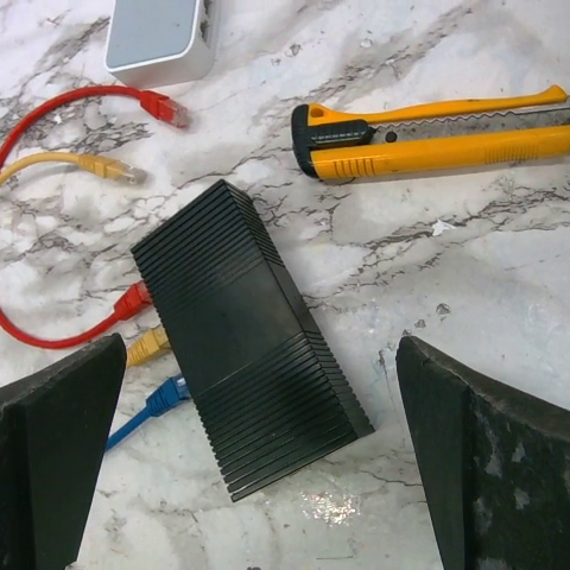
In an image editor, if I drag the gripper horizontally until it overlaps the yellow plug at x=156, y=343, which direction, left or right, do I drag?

Left

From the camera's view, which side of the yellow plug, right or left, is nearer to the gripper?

Right

